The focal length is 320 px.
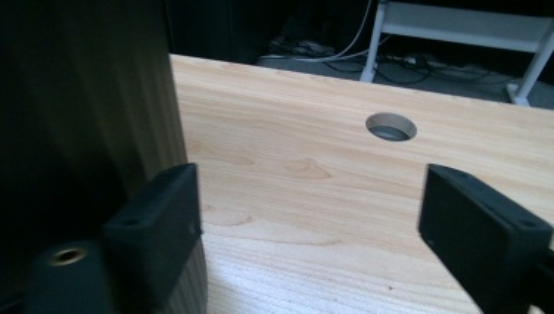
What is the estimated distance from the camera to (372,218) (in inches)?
9.18

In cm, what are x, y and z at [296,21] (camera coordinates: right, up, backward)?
(12.6, 86.2, -203.9)

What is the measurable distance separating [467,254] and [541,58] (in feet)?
5.901

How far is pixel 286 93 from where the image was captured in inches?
14.59

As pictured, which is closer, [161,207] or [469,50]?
[161,207]

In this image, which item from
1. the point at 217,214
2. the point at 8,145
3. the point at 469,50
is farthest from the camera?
the point at 469,50

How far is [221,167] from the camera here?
27.7 centimetres

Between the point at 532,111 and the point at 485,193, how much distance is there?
355mm

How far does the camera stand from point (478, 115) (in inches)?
13.20

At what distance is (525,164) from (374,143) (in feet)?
0.427

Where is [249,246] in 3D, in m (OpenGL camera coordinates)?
(-0.018, -0.061, -0.216)

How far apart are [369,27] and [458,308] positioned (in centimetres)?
180.2

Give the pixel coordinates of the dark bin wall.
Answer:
[81,117]

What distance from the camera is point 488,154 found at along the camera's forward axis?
0.941ft

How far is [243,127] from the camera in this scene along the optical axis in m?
0.321

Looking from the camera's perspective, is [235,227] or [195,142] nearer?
[235,227]

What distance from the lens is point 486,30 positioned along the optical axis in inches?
56.59

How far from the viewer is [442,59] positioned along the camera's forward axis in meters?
1.829
